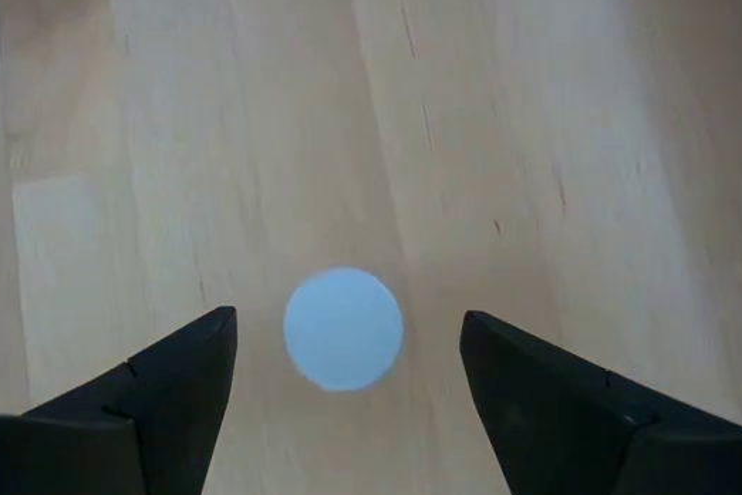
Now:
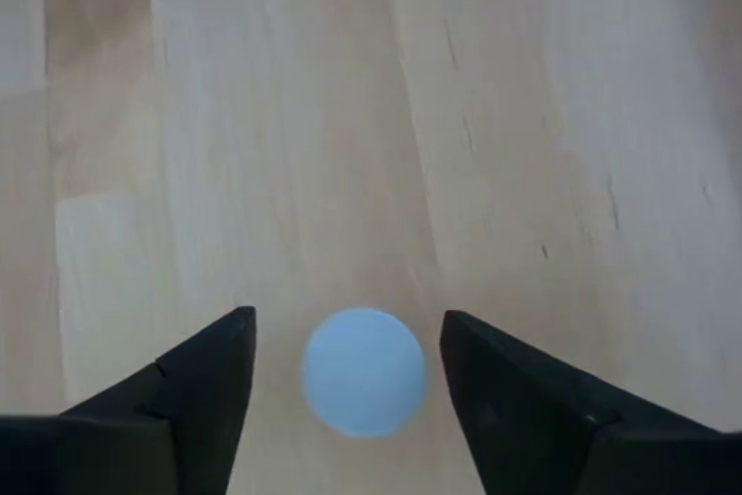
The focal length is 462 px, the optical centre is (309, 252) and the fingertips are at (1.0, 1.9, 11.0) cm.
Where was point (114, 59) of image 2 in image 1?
[71, 42]
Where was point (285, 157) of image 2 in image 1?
[248, 142]
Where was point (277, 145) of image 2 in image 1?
[241, 131]
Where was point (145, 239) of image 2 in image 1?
[108, 223]
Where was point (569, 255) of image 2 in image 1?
[521, 236]
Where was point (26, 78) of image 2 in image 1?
out of view
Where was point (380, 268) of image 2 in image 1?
[347, 249]
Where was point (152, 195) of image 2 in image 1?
[115, 179]
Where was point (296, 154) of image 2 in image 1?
[260, 139]
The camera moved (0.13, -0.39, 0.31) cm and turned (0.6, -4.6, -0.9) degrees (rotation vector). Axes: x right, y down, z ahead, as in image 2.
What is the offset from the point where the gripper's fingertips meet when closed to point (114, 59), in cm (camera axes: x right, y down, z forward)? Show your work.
Same point in image 1: (71, 42)
Lens distortion: small
Without the rotation = (71, 42) rotated by (-0.6, 4.6, 0.9) degrees = (120, 52)
Parallax in y = 52 - 59 = -7 px, too small to triangulate
Depth by eye ~ 18.4 cm
Right of the camera ~ -7.9 cm
Down from the camera ~ -7.8 cm
From the fingertips = (right, down, depth) - fingertips = (-7.9, -7.8, 18.4) - (1.0, 1.9, 11.0) = (-8.9, -9.7, 7.4) cm
Between the fingers? no
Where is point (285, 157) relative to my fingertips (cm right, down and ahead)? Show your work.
Same point in image 1: (248, 142)
Lens distortion: small, but there's too little parallax to triangulate reliably
Depth by eye ~ 16.7 cm
Right of the camera = (x - centre x) * depth / focal length = (285 - 309) * 16.7 / 462 = -0.9 cm
Down from the camera = (y - centre y) * depth / focal length = (157 - 252) * 16.7 / 462 = -3.4 cm
From the fingertips = (right, down, depth) - fingertips = (-0.9, -3.4, 16.7) - (1.0, 1.9, 11.0) = (-1.9, -5.3, 5.7) cm
Between the fingers? no
